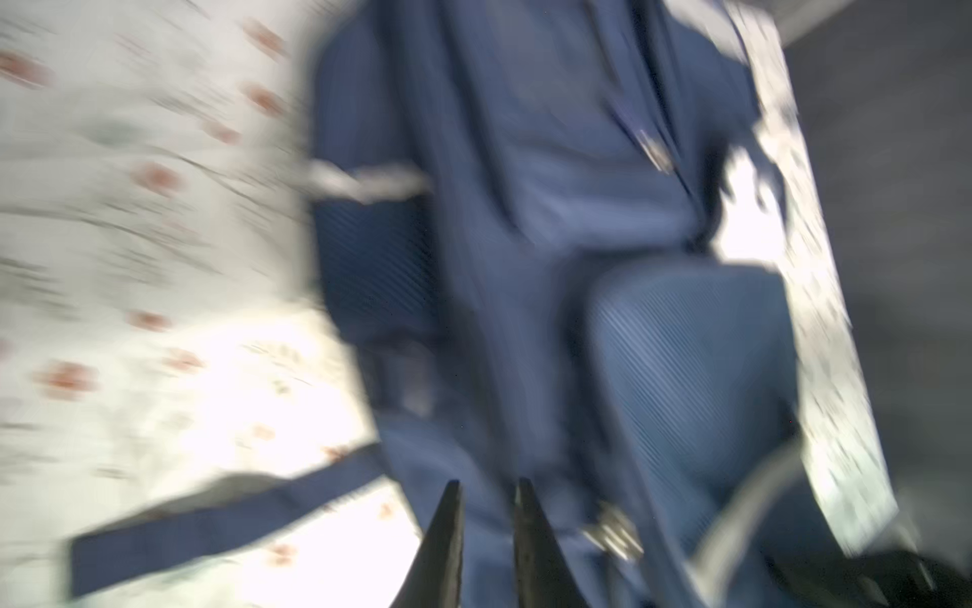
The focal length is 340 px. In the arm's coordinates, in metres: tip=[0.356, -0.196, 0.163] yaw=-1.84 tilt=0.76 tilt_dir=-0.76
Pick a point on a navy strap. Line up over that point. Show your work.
Navy strap: at (116, 556)
Spot straight below the gripper: (391, 427)
Offset right in the image ≈ -0.128 m
Offset up in the image ≈ -0.048 m
Image right, in the arm's axes = (cos(yaw), sin(yaw)) = (cos(-1.84), sin(-1.84)) = (-0.266, -0.964)
Image up, in the arm's axes = (-sin(yaw), cos(yaw)) = (0.964, -0.266)
Move = offset right * image right + offset up * image up = -0.128 * (-0.266, -0.964) + (-0.048) * (0.964, -0.266) = (-0.012, 0.136) m
New position = tip + move = (0.356, -0.196) + (-0.012, 0.136) = (0.344, -0.060) m
Length of the move = sqrt((-0.012)^2 + 0.136^2) = 0.137 m
Lined up before moving (within 0.02 m)? 0.137 >= 0.02, so no
